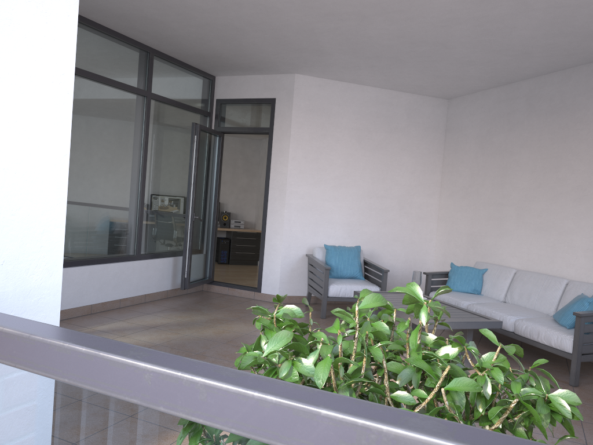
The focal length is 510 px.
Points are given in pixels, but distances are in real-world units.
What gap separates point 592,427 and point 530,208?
9.43 ft

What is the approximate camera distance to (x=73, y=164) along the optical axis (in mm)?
4959

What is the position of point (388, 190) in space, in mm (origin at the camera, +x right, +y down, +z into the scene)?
(1255, -429, 6977)

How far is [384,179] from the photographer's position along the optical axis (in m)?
6.94

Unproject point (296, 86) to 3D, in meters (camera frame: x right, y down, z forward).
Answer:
(0.00, -1.71, 6.43)

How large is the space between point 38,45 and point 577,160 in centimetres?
531

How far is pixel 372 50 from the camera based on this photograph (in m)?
5.22

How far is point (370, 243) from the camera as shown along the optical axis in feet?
22.7

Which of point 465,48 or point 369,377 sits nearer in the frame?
point 369,377

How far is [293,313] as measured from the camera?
1.03m

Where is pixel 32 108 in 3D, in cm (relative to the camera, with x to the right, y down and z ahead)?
(-54, -23, 105)

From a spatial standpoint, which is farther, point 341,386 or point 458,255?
point 458,255

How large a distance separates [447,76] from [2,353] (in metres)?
6.02

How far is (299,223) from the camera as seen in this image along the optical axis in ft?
21.5

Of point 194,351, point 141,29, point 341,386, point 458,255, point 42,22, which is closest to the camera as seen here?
point 341,386

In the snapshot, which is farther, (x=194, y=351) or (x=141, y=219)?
(x=141, y=219)

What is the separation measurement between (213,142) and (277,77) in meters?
1.17

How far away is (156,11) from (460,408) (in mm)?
4591

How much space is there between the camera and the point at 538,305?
5.11 meters

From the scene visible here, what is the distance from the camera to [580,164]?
512cm

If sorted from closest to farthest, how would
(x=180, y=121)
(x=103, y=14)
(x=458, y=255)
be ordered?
(x=103, y=14) → (x=180, y=121) → (x=458, y=255)

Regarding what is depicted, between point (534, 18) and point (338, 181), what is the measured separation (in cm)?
315

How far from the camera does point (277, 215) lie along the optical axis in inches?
257
